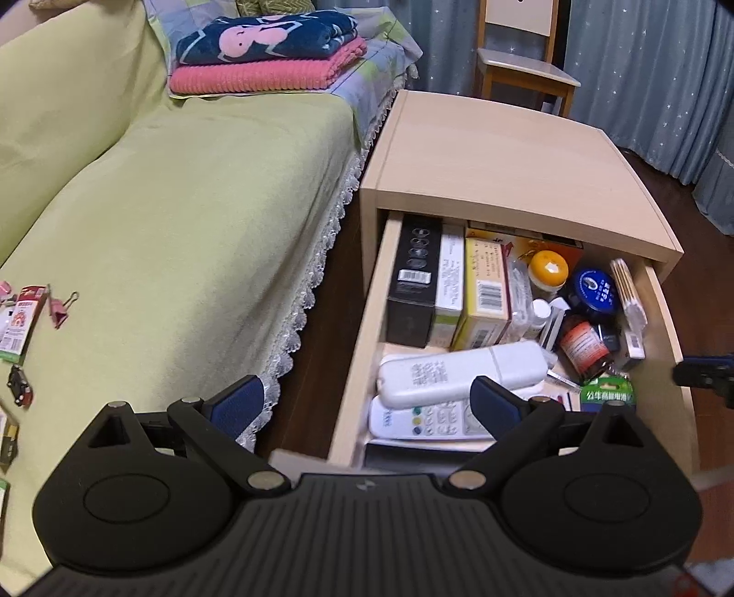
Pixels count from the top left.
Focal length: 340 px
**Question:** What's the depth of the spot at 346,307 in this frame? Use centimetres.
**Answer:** 84.9

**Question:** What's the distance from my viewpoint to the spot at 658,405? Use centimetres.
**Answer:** 25.6

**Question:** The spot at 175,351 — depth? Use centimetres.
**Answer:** 31.8

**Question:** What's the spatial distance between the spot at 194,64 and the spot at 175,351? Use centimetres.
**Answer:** 87.7

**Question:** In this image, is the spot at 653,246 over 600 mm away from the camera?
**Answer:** No.

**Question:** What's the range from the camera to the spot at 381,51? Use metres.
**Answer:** 1.011

